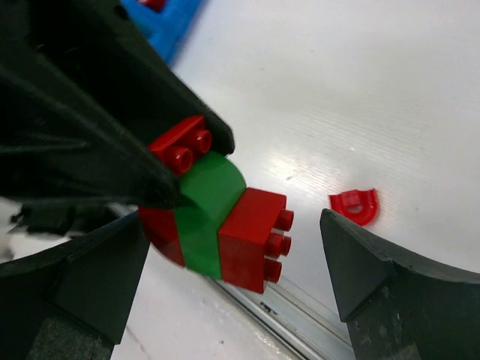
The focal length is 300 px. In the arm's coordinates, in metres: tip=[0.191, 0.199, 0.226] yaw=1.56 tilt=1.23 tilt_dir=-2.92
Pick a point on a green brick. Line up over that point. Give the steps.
Green brick: at (212, 187)
Spot straight below the gripper: (235, 215)
Offset right in the picture ≈ 0.014 m (measured in the arm's xy plane; from this camera angle, the point appears left of the landing spot)
Offset up in the picture ≈ 0.005 m
Picture right, in the arm's axes = (cos(yaw), sin(yaw)) = (cos(1.56), sin(1.56)) = (0.011, 1.000)
Picture up, in the arm's axes = (-sin(yaw), cos(yaw)) = (-1.000, 0.011)
Move = offset right * picture right + offset up * picture up = 0.014 * (0.011, 1.000) + 0.005 * (-1.000, 0.011) = (-0.005, 0.014) m
Goal = tip + move = (0.191, 0.199) + (-0.005, 0.014) = (0.186, 0.213) m
Length of the move = sqrt((-0.005)^2 + 0.014^2) = 0.015 m
Lined up already (within 0.02 m)? 0.015 < 0.02, so yes
